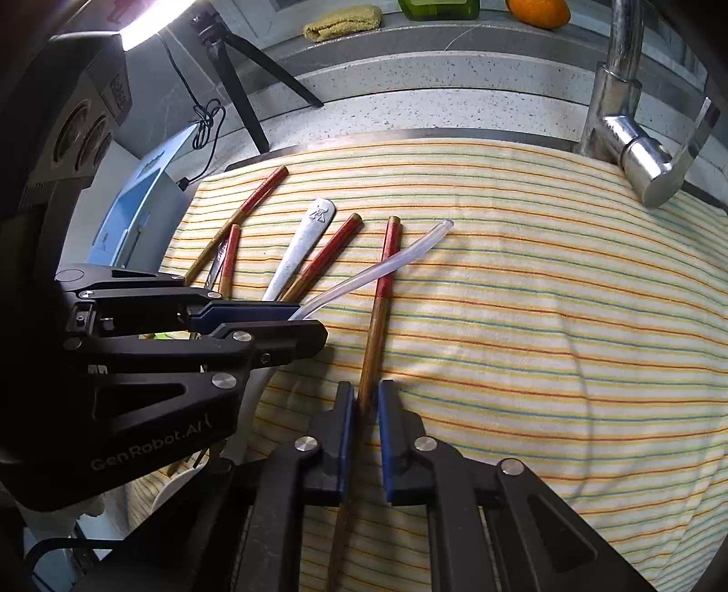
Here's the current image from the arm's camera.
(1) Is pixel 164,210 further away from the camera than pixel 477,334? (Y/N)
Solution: Y
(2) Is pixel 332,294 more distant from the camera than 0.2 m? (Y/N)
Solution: N
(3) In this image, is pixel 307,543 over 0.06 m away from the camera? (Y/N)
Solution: Y
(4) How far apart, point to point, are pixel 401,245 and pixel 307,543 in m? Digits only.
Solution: 0.17
